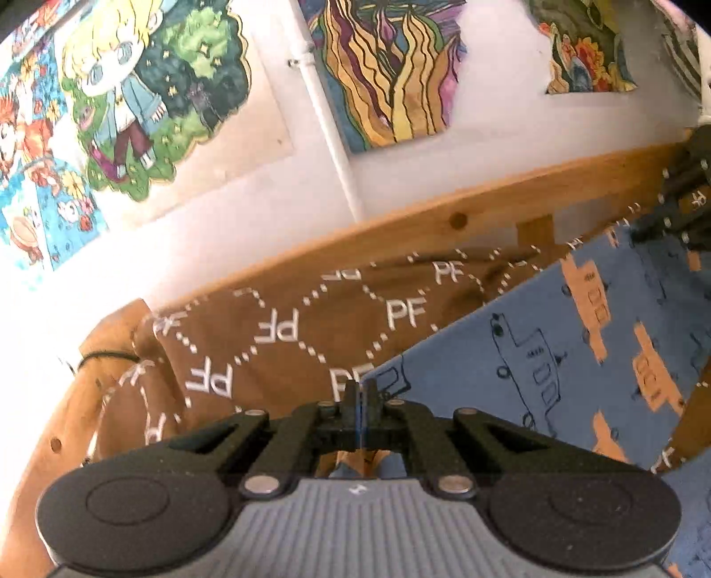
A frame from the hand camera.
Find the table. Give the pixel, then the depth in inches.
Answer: I can't spot any table.
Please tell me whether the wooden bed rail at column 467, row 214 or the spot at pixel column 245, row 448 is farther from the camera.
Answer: the wooden bed rail at column 467, row 214
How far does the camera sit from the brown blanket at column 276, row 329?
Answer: 9.7 inches
